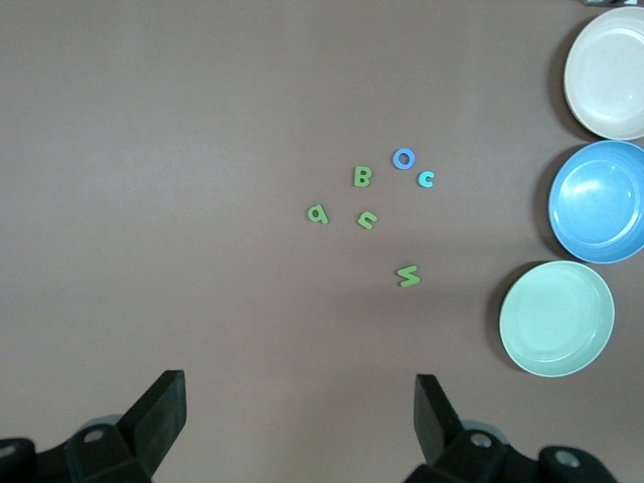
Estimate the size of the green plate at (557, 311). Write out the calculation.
True size ≈ 19.6 cm
Edges: (557, 262), (557, 375)
Size in pixels = 375 - 262 = 113 px
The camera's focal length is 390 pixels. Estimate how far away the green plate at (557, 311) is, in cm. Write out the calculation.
Distance from the camera = focal length · true size / size in pixels = 390 · 19.6 / 113 = 67.6 cm
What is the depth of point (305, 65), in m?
0.59
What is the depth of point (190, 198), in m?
0.60
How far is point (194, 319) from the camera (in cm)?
62.5
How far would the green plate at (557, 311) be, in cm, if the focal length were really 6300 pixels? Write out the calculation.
Distance from the camera = focal length · true size / size in pixels = 6300 · 19.6 / 113 = 1092.7 cm
